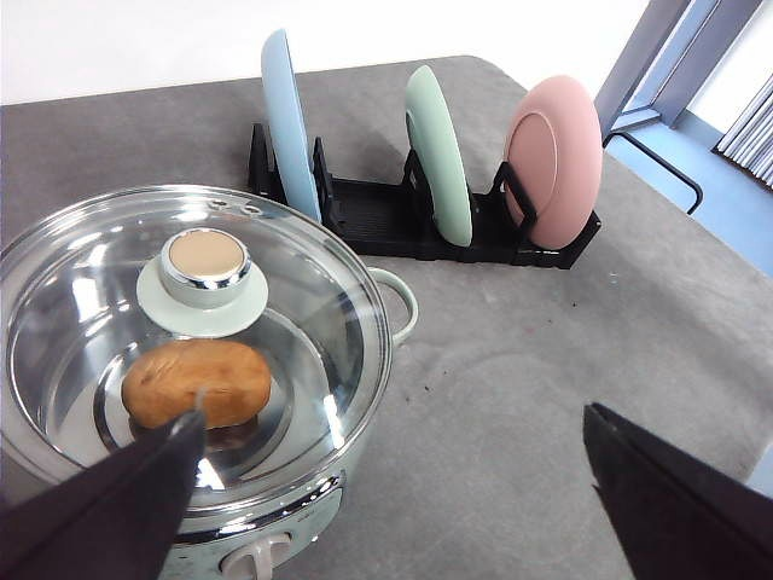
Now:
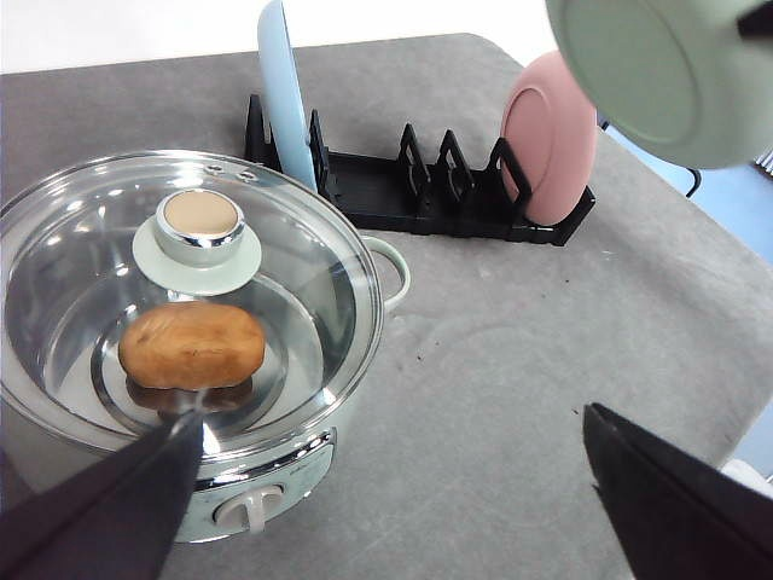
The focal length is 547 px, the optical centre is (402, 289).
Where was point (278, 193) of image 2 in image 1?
[283, 226]
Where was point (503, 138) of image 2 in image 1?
[506, 162]
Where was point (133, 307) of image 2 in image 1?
[135, 344]
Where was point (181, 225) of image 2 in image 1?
[187, 267]
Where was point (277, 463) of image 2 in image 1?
[285, 510]
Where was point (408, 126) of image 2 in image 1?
[412, 151]
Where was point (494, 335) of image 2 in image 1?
[502, 362]
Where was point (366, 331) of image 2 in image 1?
[375, 367]
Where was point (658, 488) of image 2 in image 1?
on the gripper
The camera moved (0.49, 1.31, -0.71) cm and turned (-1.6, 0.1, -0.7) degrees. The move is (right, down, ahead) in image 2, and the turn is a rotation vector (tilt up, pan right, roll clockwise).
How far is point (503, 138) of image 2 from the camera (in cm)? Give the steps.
Same point in image 1: (506, 162)
Lens distortion: small
Corrected for the turn = (506, 162) rotated by (1.6, -0.1, 0.7) degrees = (507, 147)
Disparity in y = 147 - 138 = 9 px, too small to triangulate
Depth by eye ≈ 71.2 cm
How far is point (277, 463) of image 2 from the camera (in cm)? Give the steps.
Same point in image 1: (285, 510)
Lens distortion: small
Corrected for the turn = (285, 510) rotated by (1.6, -0.1, 0.7) degrees = (283, 491)
Disparity in y = 491 - 463 = 28 px
Pixels from centre = 491 - 289 = 202 px
Depth = (focal length * move down - pixels from centre * move ahead) / disparity = (547 * 1.31 - 202 * (-0.71)) / 28 = (716.57 - (-143.42)) / 28 = 859.99 / 28 = 30.7 cm
